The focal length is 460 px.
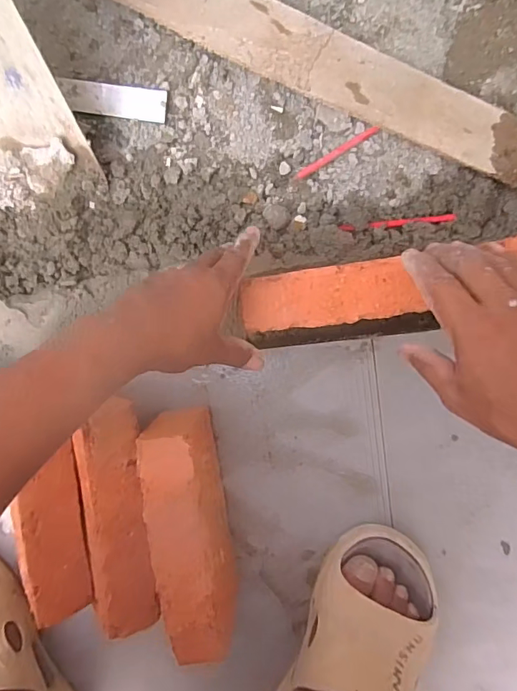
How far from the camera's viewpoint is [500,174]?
46.3cm

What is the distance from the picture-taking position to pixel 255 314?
39.9cm

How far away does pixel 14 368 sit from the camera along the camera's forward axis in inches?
9.99

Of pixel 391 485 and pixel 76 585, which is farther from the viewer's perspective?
pixel 391 485

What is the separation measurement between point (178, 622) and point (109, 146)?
0.465 meters

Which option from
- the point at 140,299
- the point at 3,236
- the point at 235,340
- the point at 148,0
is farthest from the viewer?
the point at 3,236

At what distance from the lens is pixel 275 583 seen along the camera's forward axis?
0.485 metres

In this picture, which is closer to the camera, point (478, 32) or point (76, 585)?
point (76, 585)

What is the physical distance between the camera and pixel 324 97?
45.1cm

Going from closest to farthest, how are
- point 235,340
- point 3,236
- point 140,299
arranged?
point 140,299
point 235,340
point 3,236

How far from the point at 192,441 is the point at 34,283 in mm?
283

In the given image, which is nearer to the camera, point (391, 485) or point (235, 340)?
point (235, 340)

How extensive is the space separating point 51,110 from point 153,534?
0.410m

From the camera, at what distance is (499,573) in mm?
469

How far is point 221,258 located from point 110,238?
7.59 inches

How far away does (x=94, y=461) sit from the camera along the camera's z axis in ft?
1.223

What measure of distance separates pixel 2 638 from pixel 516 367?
0.512 metres

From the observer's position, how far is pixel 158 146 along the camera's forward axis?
48.5 centimetres

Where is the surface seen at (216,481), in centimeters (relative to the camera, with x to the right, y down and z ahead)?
(-4.2, 13.0, 45.3)

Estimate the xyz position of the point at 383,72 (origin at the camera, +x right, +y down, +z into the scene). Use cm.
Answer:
(12.2, -27.0, 44.6)

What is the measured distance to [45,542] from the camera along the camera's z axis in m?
0.386

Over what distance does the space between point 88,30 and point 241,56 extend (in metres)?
0.168

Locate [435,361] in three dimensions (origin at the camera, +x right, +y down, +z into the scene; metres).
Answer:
(0.119, 0.010, 0.320)
